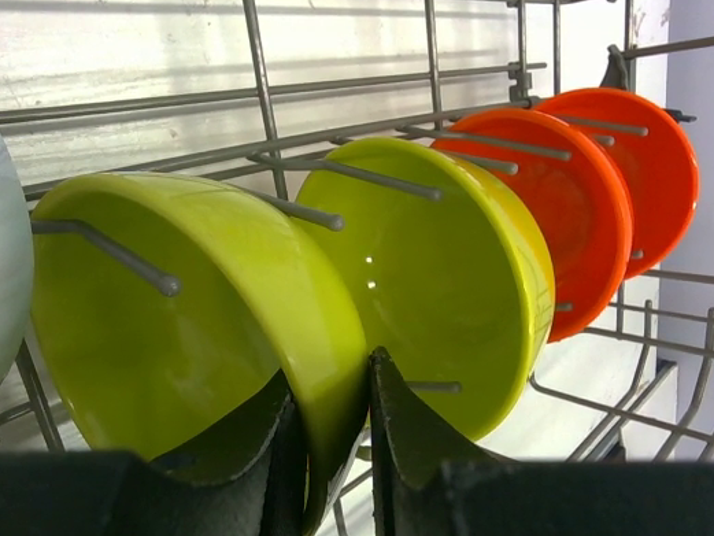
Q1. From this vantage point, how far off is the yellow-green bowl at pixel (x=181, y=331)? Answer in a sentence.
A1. The image puts the yellow-green bowl at pixel (x=181, y=331) at a depth of 18.3 cm.

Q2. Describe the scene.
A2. Several colourful bowls stand on edge in a grey wire rack: two yellow-green ones nearer the camera and two orange-red ones farther back. Part of a pale object shows at the left edge. The dark gripper fingers at the bottom are closed around the rim of the nearest yellow-green bowl.

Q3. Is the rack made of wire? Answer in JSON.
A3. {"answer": "yes"}

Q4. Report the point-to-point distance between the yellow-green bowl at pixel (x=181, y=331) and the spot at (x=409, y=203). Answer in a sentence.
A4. In the real scene, the yellow-green bowl at pixel (x=181, y=331) and the spot at (x=409, y=203) are separated by 9.6 cm, point to point.

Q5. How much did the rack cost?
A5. I can't tell the rack's price from a photo.

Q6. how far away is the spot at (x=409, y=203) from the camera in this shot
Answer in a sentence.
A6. Seen from the camera, the spot at (x=409, y=203) lies at a depth of 20.8 cm.

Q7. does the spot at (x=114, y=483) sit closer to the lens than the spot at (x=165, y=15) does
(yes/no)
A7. Yes

